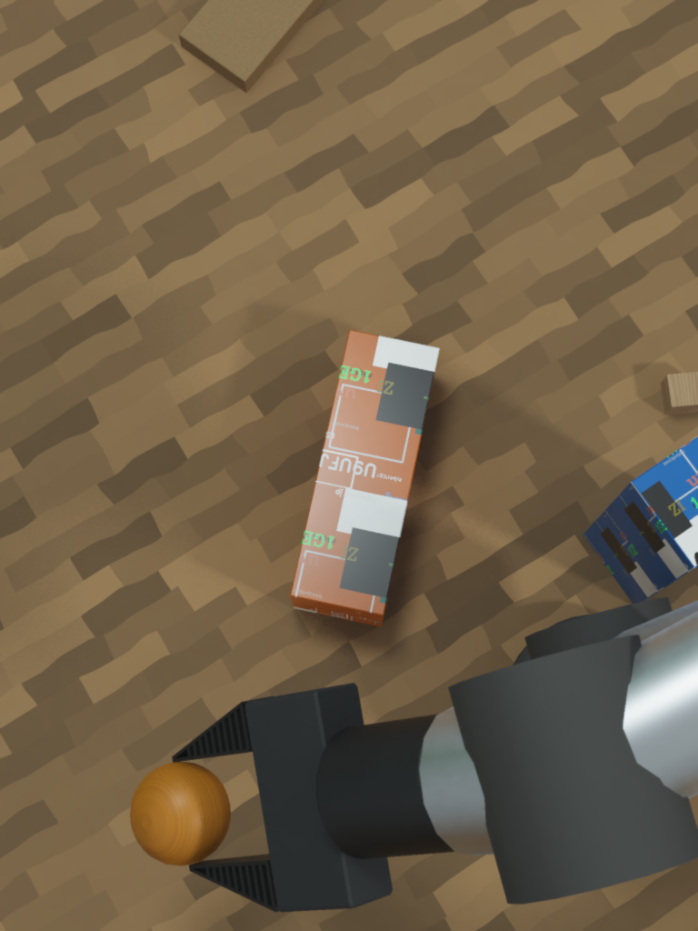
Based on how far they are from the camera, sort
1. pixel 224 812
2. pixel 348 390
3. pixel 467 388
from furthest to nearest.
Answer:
pixel 467 388 > pixel 348 390 > pixel 224 812

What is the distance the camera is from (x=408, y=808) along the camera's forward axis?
0.807 m

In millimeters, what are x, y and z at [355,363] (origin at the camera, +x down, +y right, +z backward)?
(-77, 5, -1149)

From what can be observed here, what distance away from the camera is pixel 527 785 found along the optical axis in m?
0.743

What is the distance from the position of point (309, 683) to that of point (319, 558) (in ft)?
0.382

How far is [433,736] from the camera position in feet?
2.641

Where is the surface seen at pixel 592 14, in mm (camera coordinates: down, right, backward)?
(-383, 206, -1295)

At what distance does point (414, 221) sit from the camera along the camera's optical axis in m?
1.256

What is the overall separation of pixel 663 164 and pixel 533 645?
0.455 metres

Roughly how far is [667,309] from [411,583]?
1.006ft

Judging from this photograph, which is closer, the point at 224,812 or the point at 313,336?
the point at 224,812

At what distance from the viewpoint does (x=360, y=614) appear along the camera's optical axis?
113.1cm

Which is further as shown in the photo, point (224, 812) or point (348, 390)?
point (348, 390)

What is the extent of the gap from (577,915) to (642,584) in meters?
0.254

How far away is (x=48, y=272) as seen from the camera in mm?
1247

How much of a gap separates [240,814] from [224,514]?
0.759 feet

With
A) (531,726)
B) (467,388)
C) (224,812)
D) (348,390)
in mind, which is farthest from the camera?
(467,388)

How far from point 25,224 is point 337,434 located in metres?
0.333

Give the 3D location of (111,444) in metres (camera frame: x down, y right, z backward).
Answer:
(-0.017, -0.189, -1.217)

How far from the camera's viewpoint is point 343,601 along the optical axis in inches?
43.74

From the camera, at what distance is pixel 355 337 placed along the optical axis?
1.153m

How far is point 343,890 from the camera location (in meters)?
0.856

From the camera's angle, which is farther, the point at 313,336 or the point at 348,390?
the point at 313,336
